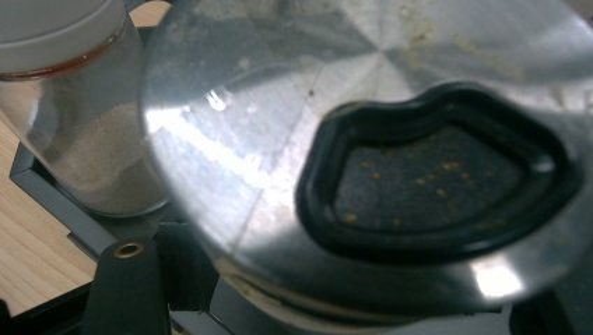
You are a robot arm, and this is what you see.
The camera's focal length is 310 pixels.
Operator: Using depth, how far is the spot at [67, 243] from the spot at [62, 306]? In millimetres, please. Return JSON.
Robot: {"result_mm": 53}
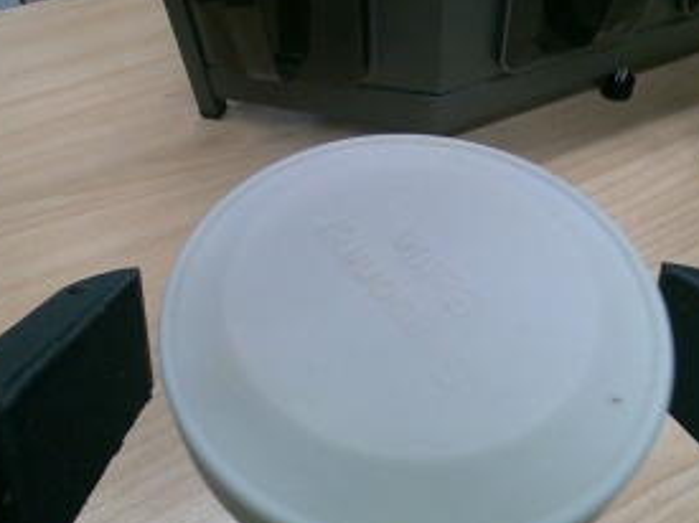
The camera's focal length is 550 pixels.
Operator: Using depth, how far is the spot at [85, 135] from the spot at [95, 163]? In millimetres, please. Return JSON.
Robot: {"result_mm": 33}
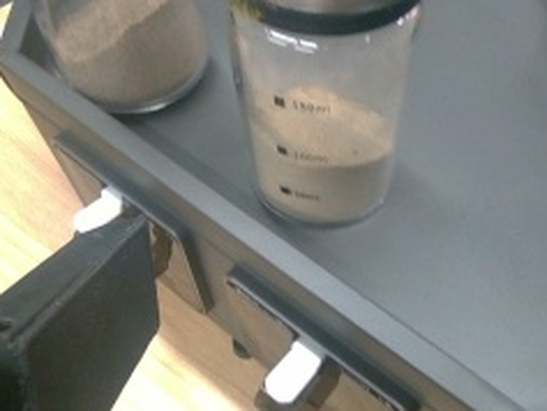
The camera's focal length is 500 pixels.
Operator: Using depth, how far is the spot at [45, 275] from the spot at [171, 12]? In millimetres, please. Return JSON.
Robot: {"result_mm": 151}
